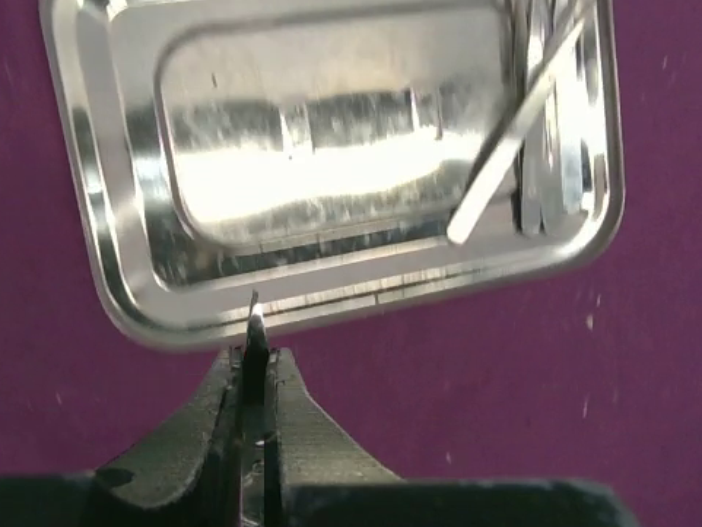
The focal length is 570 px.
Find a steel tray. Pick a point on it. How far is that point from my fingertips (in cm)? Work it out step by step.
Where the fingertips would meet: at (259, 355), depth ≈ 14.8 cm
Steel tray: at (305, 95), depth ≈ 24.4 cm
Ahead = object depth − fingertip depth = 24.4 − 14.8 = 9.6 cm
Right of the fingertips ≈ 1.4 cm
Down from the fingertips ≈ -9.6 cm
Total distance = √(ahead² + right² + down²) = √(9.6² + 1.4² + (-9.6)²) = 13.6 cm
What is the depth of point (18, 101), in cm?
22.0
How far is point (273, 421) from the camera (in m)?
0.096
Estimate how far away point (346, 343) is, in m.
0.260
